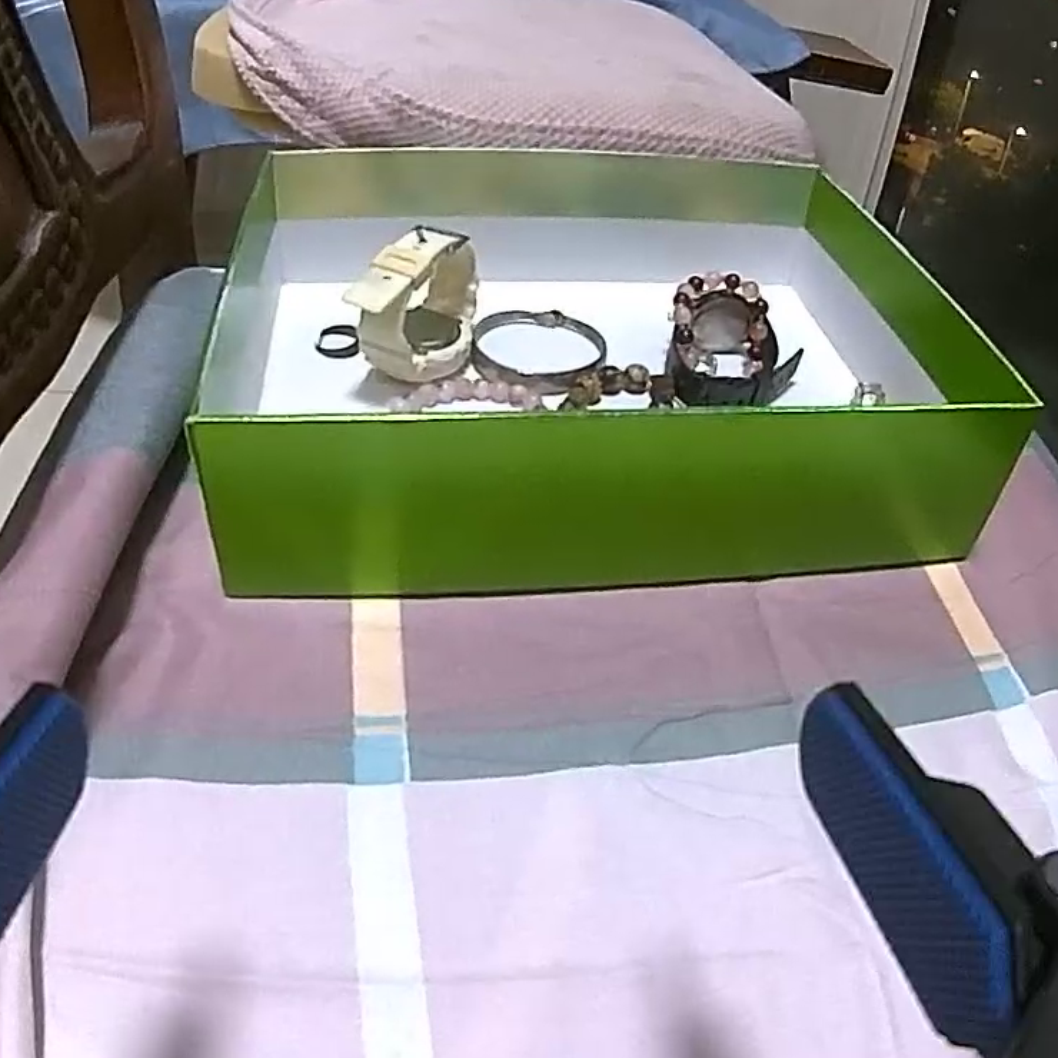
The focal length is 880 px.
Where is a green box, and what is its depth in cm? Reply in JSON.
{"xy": [363, 502], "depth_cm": 24.9}
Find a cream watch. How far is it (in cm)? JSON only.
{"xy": [426, 348], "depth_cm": 35.8}
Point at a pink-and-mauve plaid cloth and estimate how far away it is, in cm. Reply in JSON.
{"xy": [442, 960], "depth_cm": 18.6}
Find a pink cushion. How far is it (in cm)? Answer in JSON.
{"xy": [419, 63], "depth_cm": 47.7}
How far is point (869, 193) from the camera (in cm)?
121.1
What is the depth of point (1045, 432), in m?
0.879
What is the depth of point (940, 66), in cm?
105.6
